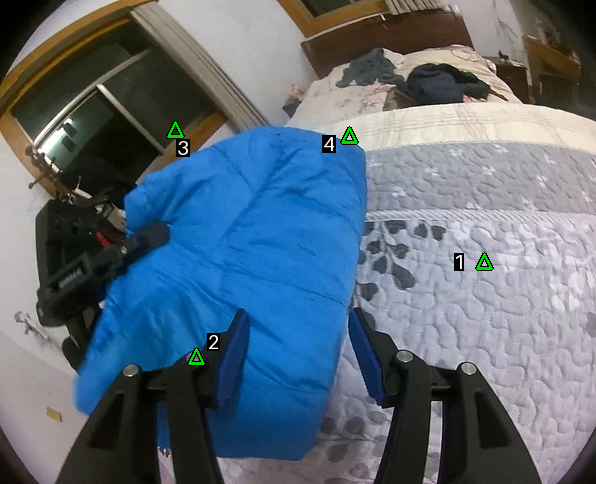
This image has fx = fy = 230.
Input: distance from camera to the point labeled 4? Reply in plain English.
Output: It's roughly 412mm from the lens.
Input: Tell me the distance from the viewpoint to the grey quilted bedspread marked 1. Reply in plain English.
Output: Depth: 163mm.
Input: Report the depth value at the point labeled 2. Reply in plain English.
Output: Roughly 74mm from the viewpoint.
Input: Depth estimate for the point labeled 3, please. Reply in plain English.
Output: 1453mm, roughly.
